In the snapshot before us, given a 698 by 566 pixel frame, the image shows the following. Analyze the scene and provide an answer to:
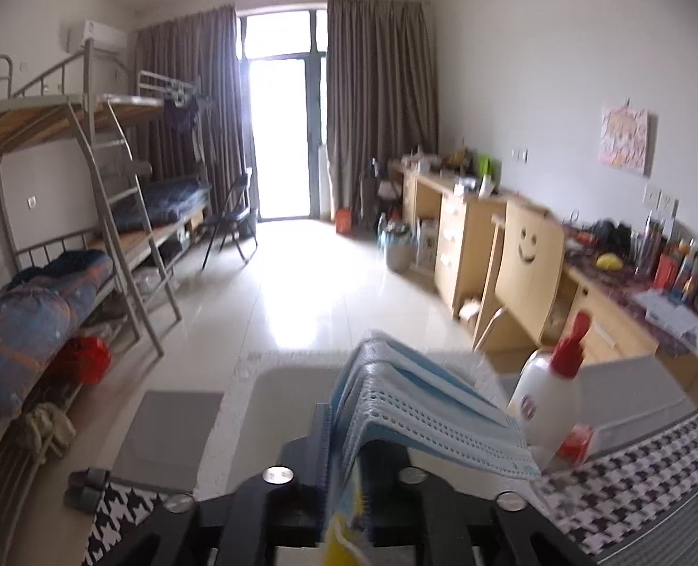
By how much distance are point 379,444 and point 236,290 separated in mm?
2347

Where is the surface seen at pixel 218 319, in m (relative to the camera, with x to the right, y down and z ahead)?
(-0.815, 0.214, 1.918)

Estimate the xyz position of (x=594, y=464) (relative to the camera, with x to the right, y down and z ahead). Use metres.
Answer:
(0.305, 0.206, 0.266)

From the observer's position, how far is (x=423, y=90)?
3089 mm

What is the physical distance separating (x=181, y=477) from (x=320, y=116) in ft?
12.107

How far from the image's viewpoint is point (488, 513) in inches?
2.22

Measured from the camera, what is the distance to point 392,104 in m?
3.167

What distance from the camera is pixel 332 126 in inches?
126.95

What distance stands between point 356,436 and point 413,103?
378.2cm

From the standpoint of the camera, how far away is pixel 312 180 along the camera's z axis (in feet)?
11.887

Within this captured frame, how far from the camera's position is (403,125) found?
3304 millimetres

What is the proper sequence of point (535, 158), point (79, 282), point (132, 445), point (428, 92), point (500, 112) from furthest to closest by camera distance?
point (428, 92) > point (500, 112) > point (535, 158) > point (79, 282) > point (132, 445)

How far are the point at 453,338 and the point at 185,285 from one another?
201.3 cm

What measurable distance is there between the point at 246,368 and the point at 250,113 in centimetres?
366.4

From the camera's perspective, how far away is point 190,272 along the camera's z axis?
2571mm

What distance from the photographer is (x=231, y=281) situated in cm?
239.6

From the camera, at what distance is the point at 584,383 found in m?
0.395

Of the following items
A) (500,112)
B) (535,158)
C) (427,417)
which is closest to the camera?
(427,417)

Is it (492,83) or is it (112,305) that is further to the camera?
(492,83)

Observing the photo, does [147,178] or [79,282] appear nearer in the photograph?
[79,282]

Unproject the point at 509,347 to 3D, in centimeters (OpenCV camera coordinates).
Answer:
(81.5, 30.5, 148.5)

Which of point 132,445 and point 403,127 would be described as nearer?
point 132,445

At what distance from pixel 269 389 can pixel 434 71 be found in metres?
3.857
